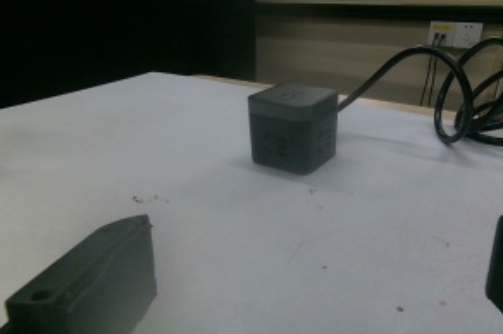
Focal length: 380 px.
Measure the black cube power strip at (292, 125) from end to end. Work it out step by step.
Real span ≈ 7.5 cm
Endpoints: (292, 85), (292, 173)
Apparent span = 173 - 85 = 88 px
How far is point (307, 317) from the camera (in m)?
0.18
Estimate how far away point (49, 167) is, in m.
0.33
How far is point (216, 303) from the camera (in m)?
0.19
